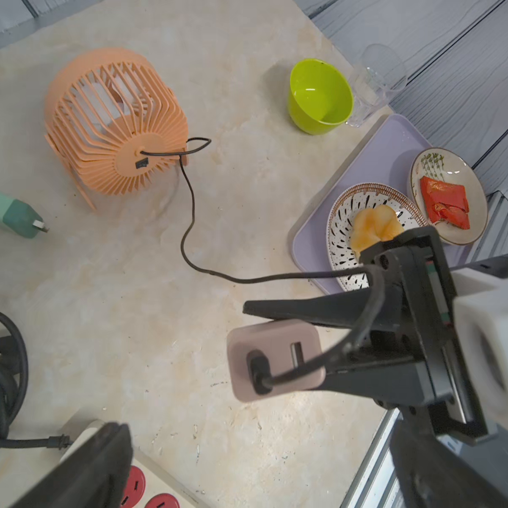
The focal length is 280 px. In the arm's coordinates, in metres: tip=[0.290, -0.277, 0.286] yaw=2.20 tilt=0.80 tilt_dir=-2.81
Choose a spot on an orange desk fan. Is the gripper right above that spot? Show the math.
Orange desk fan: pixel (114, 115)
Where the gripper would land: (186, 377)
Gap right in the image ≈ -0.092 m
Gap up in the image ≈ 0.234 m
Image right, in the arm's axes = (cos(yaw), sin(yaw)) = (cos(2.20), sin(2.20)) = (-0.589, 0.808)
Image up, in the arm's axes = (-sin(yaw), cos(yaw)) = (-0.808, -0.589)
Move = gap right · image right + gap up · image up = -0.092 · (-0.589, 0.808) + 0.234 · (-0.808, -0.589) = (-0.135, -0.212) m
New position = tip + move = (0.290, -0.277) + (-0.135, -0.212) = (0.155, -0.489) m
Distance to move = √((-0.135)² + (-0.212)²) = 0.251 m
Lined up (within 0.02 m)? 0.251 ≥ 0.02, so no
